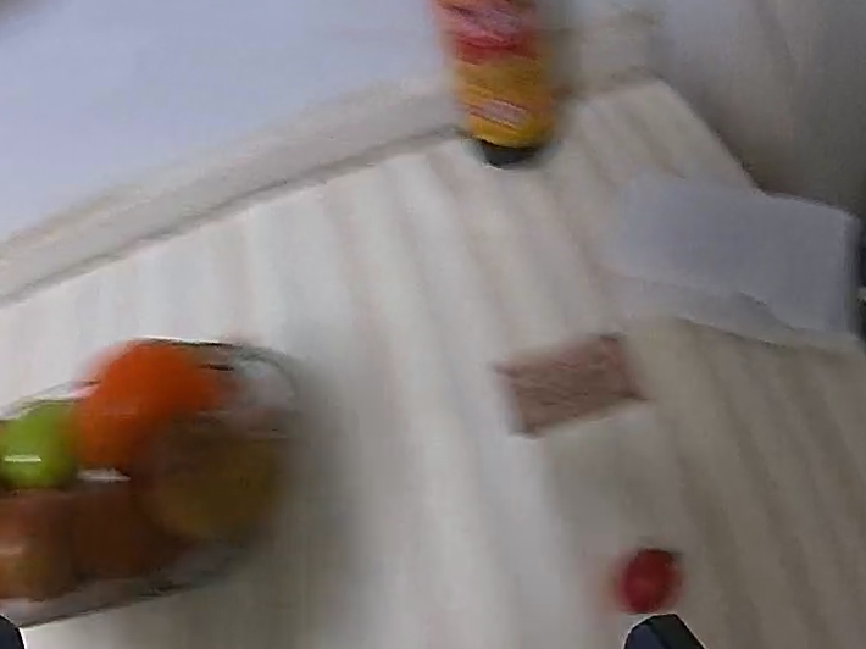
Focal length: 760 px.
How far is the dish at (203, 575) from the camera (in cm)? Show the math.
Actual size ≈ 12.3 cm
Opposite edges: (76, 388), (125, 604)
Apparent size = √((125 - 76)² + (604 - 388)²) = 221 px
Depth = focal length · actual size / apparent size = 760 · 12.3 / 221 = 42.3 cm
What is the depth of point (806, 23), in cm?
32.9
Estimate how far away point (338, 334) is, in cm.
45.7
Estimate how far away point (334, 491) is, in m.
0.406
